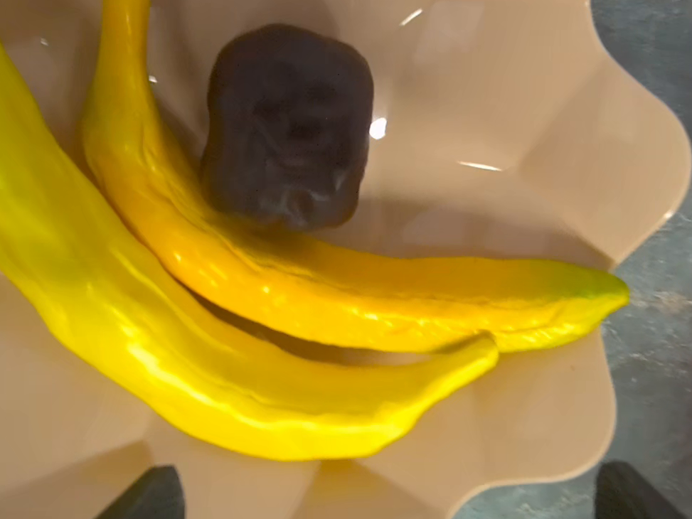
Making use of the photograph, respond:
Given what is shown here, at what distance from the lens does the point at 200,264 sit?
0.527 ft

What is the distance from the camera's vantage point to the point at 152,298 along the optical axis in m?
0.150

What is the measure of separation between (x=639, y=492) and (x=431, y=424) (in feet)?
0.373

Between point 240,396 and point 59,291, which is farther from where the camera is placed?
point 240,396

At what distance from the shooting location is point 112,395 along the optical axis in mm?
170

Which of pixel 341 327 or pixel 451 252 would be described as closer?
pixel 341 327

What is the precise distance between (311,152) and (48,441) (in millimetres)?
117

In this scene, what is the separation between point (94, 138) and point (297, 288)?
7.4 cm

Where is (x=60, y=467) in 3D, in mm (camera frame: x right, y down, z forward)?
(-88, 60, 161)

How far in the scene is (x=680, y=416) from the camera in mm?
274

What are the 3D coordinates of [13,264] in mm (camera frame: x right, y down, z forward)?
(-84, 1, 128)

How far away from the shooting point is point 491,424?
18.7cm

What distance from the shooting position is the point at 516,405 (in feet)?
0.604

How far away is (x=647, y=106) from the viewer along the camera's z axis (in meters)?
0.150

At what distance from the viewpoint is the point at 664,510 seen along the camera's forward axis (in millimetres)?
77

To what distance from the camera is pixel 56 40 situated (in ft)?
0.451

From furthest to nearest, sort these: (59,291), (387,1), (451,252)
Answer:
(451,252) > (387,1) > (59,291)

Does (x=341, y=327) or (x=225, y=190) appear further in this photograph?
(x=341, y=327)

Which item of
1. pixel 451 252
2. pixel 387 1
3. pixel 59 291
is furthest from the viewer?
pixel 451 252

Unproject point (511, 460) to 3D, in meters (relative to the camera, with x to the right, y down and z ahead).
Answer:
(0.062, 0.069, 0.181)

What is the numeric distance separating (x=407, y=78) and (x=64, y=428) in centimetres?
16.1

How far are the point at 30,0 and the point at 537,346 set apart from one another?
0.180 metres

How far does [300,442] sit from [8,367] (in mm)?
92
